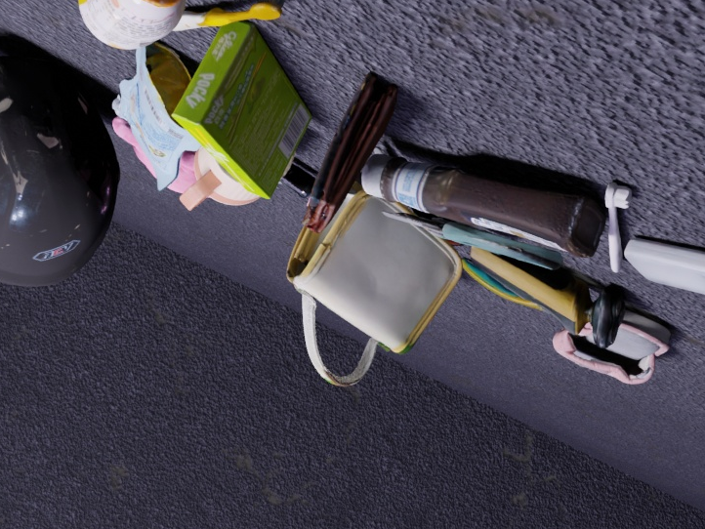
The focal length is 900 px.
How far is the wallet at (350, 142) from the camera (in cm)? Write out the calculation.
Edge pixels: (387, 81), (306, 227)
Real span across the view ≈ 12.6 cm
Span in the image = √((387 − 306)² + (227 − 81)²) = 167 px
Depth = focal length × real span ÷ span in the image = 900 × 12.6 ÷ 167 = 67.9 cm
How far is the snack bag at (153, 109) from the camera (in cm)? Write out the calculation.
Edge pixels: (135, 50), (194, 152)
Real span across the view ≈ 11.3 cm
Span in the image = √((194 − 135)² + (152 − 50)²) = 118 px
Depth = focal length × real span ÷ span in the image = 900 × 11.3 ÷ 118 = 86.2 cm
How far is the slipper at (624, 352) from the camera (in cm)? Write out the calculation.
Edge pixels: (554, 333), (654, 372)
Real span across the view ≈ 12.2 cm
Span in the image = √((654 − 554)² + (372 − 333)²) = 107 px
Depth = focal length × real span ÷ span in the image = 900 × 12.2 ÷ 107 = 102.6 cm
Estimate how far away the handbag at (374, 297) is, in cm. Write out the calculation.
Edge pixels: (427, 231), (320, 376)
Real span across the view ≈ 17.4 cm
Span in the image = √((427 − 320)² + (376 − 231)²) = 180 px
Depth = focal length × real span ÷ span in the image = 900 × 17.4 ÷ 180 = 87.0 cm
